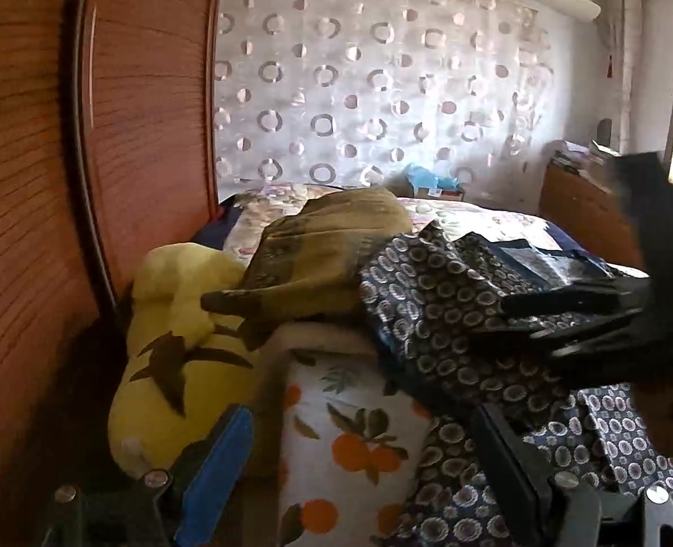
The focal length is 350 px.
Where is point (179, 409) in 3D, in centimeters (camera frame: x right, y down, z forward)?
(-16.4, 13.3, 30.9)

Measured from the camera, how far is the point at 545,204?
2073 mm

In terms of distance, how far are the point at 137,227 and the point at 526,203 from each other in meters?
2.33

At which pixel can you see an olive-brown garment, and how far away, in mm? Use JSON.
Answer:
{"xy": [325, 242], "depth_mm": 336}

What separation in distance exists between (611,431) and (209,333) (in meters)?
0.42

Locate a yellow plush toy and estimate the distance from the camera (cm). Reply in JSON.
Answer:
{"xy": [173, 349], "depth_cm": 35.7}

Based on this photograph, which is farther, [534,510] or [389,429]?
[389,429]

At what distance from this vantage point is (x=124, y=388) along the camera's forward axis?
0.34 meters

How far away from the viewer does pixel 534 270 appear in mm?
420

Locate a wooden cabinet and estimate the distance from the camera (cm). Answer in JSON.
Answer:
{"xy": [583, 209], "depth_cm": 169.9}

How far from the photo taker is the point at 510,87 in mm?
1777

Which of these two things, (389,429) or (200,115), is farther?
(200,115)

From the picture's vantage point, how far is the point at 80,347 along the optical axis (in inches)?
19.38

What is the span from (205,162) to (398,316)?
3.612 feet

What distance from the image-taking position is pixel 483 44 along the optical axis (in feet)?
5.43

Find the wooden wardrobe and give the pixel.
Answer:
[5,226]

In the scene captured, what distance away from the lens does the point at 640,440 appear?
17.7 centimetres

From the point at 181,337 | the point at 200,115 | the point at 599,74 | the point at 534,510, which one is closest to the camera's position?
the point at 534,510

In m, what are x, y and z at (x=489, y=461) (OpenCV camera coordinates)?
(0.044, 0.053, 0.083)

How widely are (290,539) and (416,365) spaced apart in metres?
0.14

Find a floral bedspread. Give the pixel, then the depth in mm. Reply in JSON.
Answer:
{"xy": [482, 220], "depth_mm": 1378}

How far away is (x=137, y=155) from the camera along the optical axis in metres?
0.66

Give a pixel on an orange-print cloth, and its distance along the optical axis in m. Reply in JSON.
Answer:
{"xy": [347, 450], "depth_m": 0.189}
